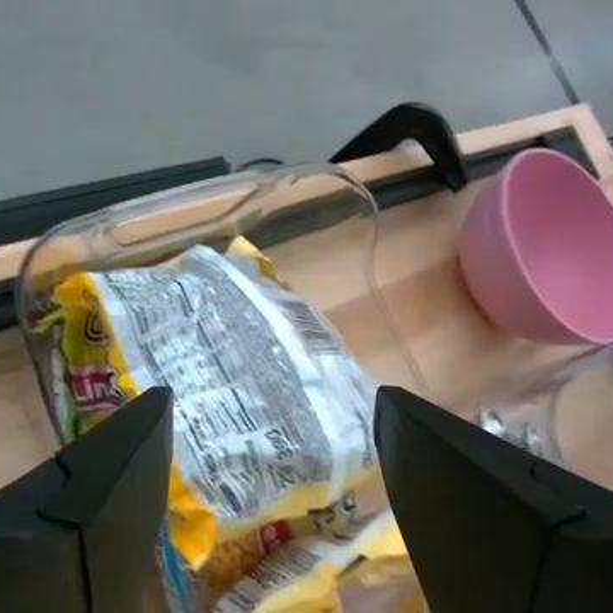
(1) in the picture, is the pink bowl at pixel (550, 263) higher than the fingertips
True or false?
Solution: true
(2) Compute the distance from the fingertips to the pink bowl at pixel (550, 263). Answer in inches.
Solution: 16.7
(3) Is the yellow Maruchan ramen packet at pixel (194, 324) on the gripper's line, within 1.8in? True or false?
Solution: true
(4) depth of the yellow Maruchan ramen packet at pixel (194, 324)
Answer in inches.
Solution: 8.0
